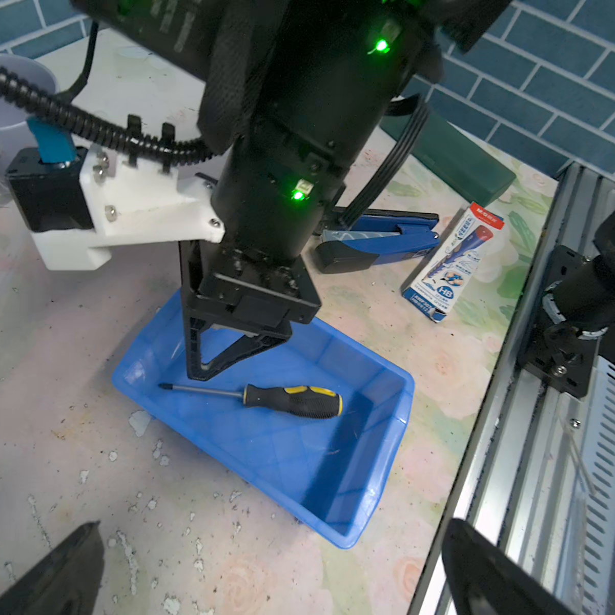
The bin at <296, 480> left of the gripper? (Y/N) N
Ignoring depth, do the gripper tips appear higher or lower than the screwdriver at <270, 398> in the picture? lower
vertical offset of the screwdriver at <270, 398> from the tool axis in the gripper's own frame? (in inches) down: 3.9in
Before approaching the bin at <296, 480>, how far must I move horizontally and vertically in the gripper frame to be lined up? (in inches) right: 0.9in and down: 5.7in
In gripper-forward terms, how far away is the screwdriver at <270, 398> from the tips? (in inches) ~7.0in
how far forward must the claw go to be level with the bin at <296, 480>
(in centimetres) ~13.8cm
